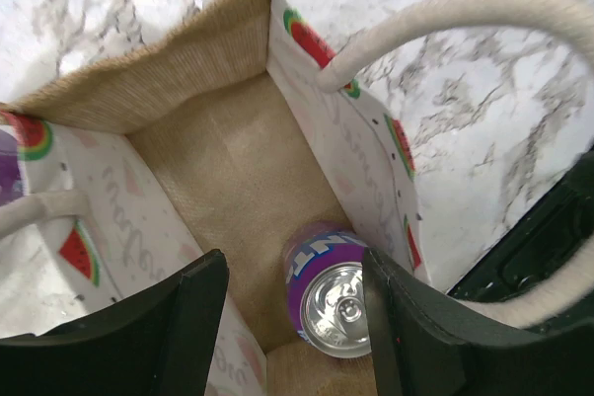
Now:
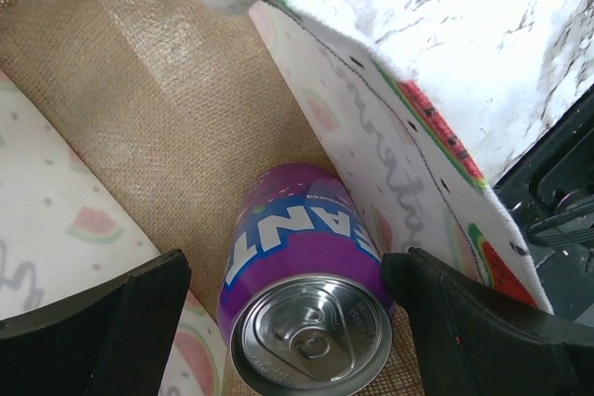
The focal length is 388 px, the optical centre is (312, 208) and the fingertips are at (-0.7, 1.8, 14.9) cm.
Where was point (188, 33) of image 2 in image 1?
[261, 135]
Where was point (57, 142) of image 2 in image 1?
[167, 200]
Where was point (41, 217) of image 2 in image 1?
[165, 244]
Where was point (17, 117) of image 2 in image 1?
[149, 182]
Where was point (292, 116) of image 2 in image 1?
[322, 188]
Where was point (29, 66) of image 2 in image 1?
[155, 152]
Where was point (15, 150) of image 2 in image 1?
[149, 201]
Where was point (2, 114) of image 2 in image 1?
[143, 179]
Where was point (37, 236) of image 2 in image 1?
[164, 255]
